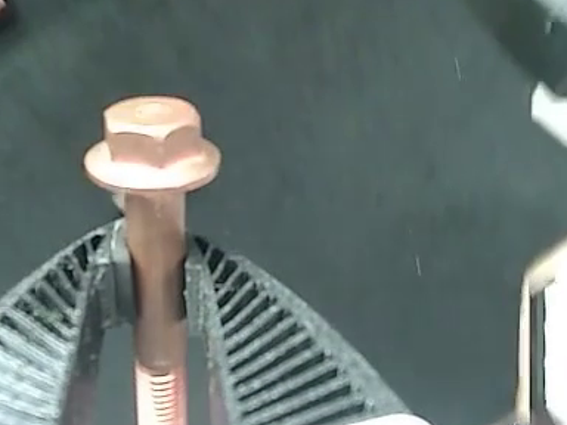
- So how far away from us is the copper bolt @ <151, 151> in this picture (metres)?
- About 0.109 m
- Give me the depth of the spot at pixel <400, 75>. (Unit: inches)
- About 12.2 in
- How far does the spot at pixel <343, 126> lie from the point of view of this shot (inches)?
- About 12.1 in
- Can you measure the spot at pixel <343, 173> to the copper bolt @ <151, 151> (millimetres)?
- About 206 mm
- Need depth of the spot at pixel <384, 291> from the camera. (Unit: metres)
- About 0.317 m
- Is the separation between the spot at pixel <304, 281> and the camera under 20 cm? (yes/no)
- No
